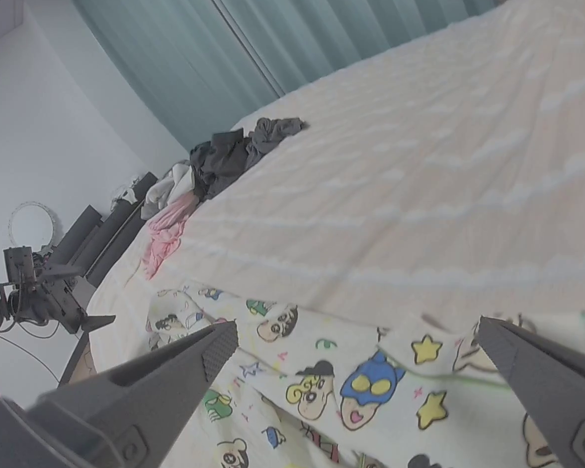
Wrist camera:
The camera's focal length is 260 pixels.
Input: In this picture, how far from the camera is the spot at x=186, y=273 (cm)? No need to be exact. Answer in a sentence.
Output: The distance between the lens and the spot at x=186, y=273 is 55 centimeters.
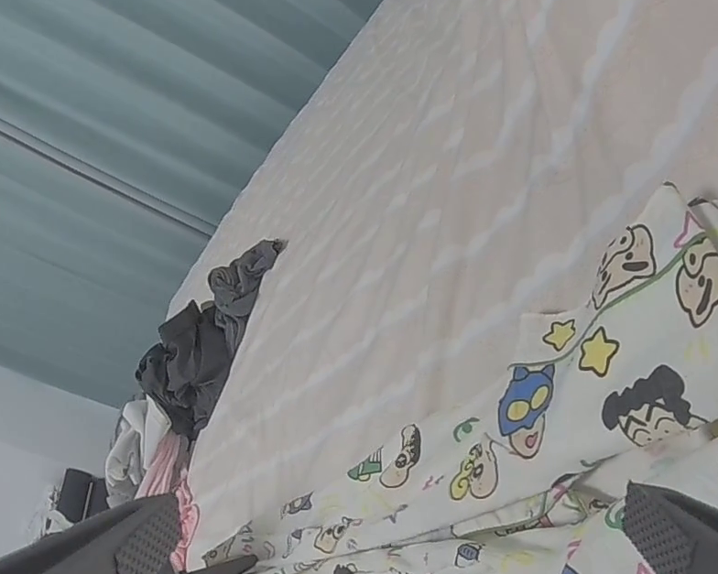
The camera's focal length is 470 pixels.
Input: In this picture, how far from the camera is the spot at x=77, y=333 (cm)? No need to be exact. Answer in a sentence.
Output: The distance between the lens and the spot at x=77, y=333 is 225 centimeters.
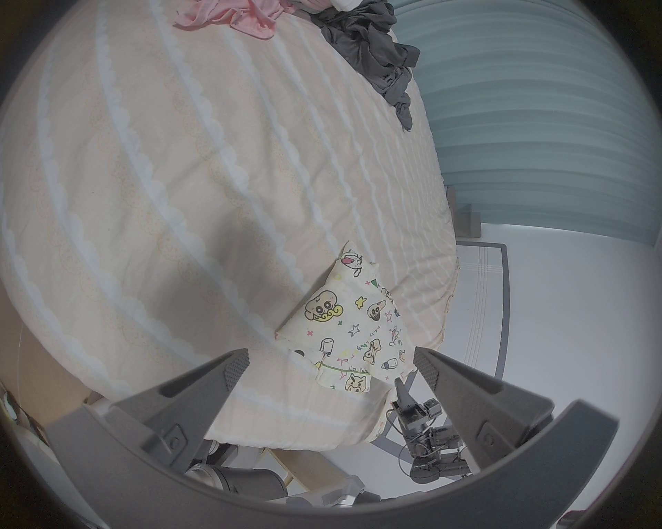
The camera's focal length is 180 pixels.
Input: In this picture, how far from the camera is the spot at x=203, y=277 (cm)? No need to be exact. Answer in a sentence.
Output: The distance between the lens and the spot at x=203, y=277 is 15 centimeters.
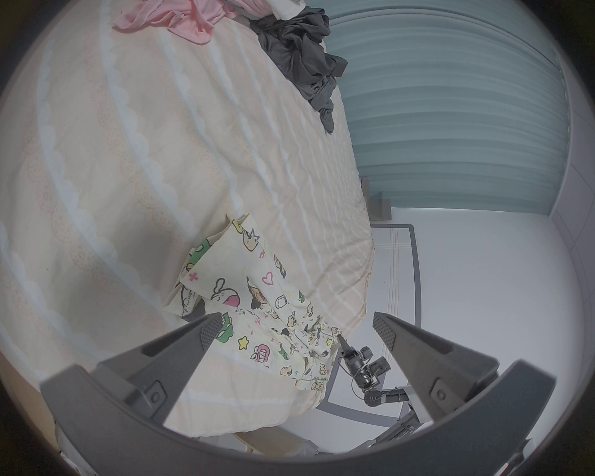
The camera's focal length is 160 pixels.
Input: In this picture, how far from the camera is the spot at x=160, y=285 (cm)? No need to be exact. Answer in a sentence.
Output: The distance between the lens and the spot at x=160, y=285 is 12 centimeters.
